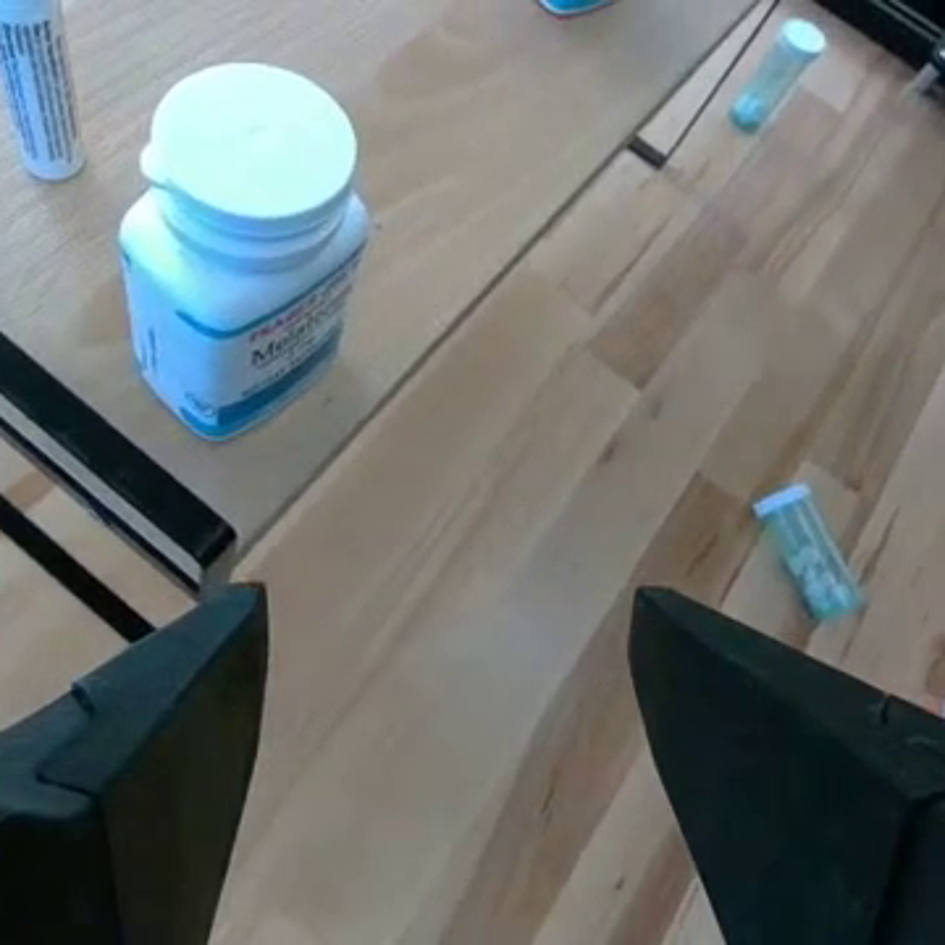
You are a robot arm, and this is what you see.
- Determine whether the white bottle at (245, 224) is positioned to the right of the gripper in the frame.
= Nope.
- Please tell me how far I should go up or down in the end effector's frame to center on the white bottle at (245, 224). Answer in millimeters. No need to be exact.
= 46 up
- Teleop check — nudging the hand 100 mm forward, would it still be short of the white bottle at (245, 224)?
= Nope.
